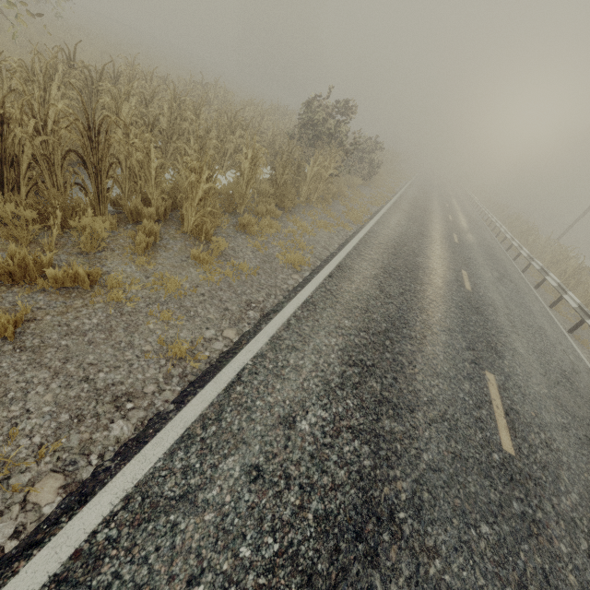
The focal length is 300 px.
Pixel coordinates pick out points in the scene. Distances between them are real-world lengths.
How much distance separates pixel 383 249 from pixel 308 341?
5677mm

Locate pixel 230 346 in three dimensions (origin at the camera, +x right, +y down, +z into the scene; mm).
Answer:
(-851, 680, 3920)

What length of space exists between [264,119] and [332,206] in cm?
705

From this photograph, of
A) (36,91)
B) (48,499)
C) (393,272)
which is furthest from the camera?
(393,272)

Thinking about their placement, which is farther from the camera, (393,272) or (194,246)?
(393,272)

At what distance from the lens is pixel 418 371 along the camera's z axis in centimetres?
468

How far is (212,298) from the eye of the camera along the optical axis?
15.1ft

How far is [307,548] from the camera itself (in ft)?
7.64

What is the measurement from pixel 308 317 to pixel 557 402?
16.7 ft

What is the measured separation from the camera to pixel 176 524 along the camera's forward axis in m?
2.18

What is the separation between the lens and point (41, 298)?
136 inches

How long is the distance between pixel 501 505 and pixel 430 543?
124 cm

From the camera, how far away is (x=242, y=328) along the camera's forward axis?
14.1 feet

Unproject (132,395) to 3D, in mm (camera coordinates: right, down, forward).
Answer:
(-1639, 1017, 2971)

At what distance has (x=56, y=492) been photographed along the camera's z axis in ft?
7.18

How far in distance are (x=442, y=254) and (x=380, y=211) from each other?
369 centimetres

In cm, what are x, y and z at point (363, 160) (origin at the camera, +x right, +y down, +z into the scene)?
(411, -802, 1764)

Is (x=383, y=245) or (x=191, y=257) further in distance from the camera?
(x=383, y=245)

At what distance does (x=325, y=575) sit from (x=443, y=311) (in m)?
5.97

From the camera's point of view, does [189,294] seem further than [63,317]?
Yes

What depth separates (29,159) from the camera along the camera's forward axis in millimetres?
4387

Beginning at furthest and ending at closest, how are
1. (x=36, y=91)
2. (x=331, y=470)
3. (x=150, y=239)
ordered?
(x=36, y=91) → (x=150, y=239) → (x=331, y=470)

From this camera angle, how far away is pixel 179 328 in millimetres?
3887
